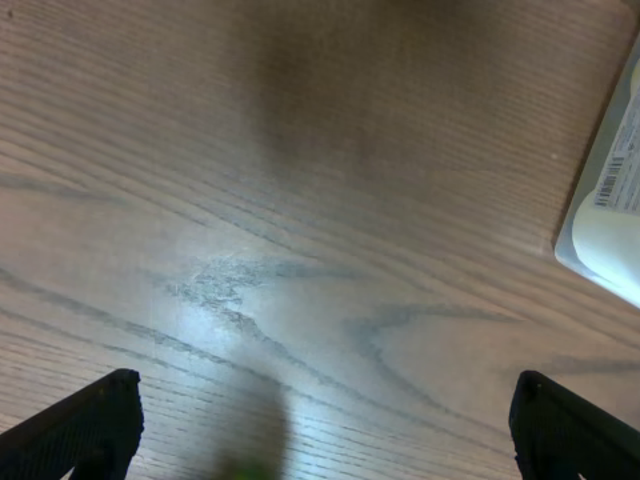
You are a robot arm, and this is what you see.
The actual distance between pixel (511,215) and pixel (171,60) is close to 20.8cm.
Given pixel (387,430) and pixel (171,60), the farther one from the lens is pixel (387,430).
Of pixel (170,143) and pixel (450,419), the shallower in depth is pixel (170,143).
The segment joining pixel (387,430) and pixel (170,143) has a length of 21.8cm.
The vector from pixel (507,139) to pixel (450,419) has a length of 17.7cm.
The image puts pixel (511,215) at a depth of 25.3cm.
